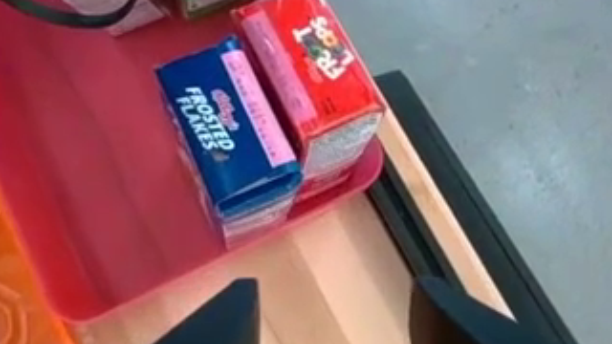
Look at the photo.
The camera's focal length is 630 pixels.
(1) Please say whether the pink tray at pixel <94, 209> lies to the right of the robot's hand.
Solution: no
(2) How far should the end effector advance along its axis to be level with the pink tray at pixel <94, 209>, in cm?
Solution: roughly 25.7 cm
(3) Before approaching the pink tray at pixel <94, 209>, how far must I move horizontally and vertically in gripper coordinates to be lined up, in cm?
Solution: left by 13.0 cm and down by 7.8 cm
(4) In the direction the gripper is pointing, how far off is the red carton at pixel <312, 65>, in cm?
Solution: roughly 17.3 cm
